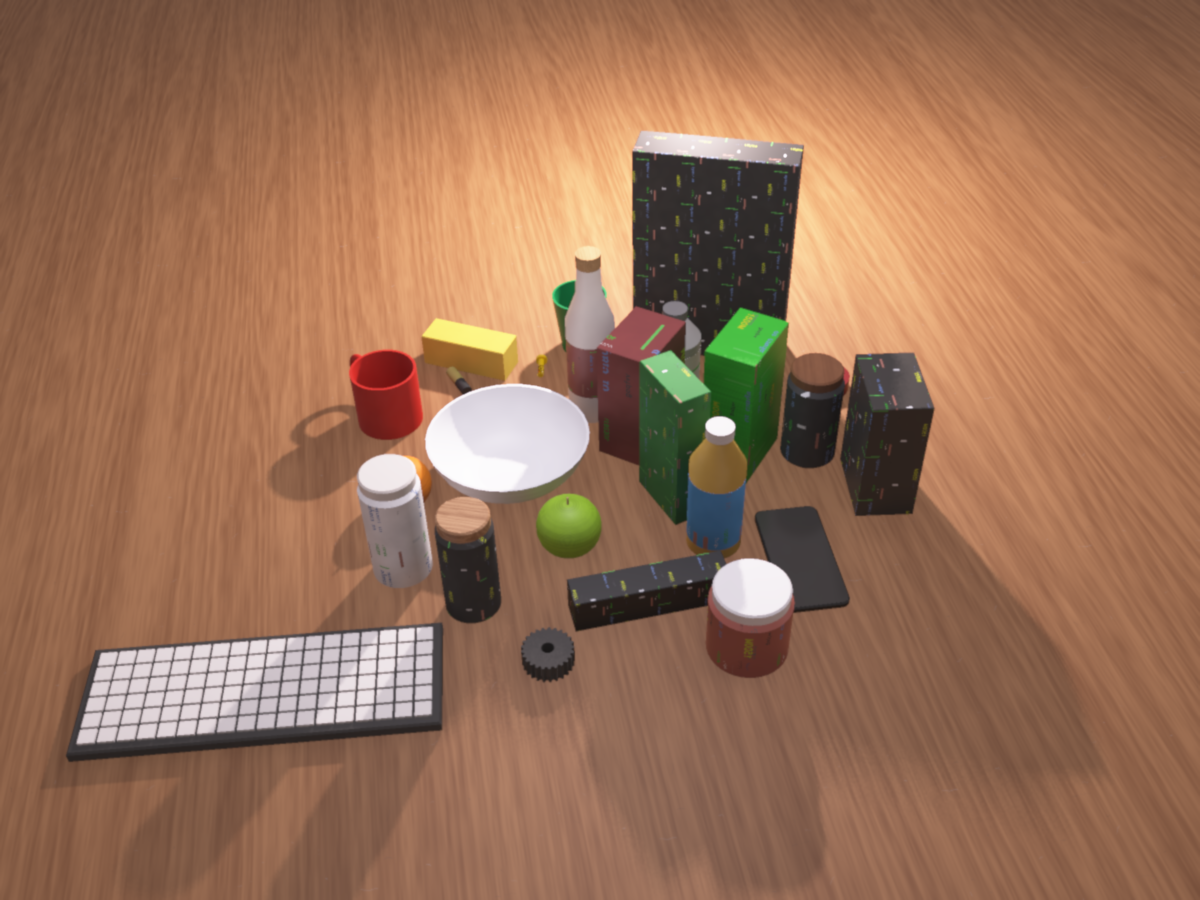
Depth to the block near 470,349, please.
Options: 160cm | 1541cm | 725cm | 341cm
160cm
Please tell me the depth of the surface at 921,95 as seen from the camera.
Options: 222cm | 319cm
222cm
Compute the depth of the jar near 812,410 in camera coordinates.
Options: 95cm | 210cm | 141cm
141cm
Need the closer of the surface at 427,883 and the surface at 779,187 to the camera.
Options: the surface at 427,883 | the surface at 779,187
the surface at 427,883
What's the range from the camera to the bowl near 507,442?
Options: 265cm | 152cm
152cm
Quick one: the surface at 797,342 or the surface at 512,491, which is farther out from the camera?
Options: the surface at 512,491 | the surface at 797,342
the surface at 797,342
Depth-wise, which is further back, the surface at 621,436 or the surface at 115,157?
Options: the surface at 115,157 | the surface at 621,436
the surface at 115,157
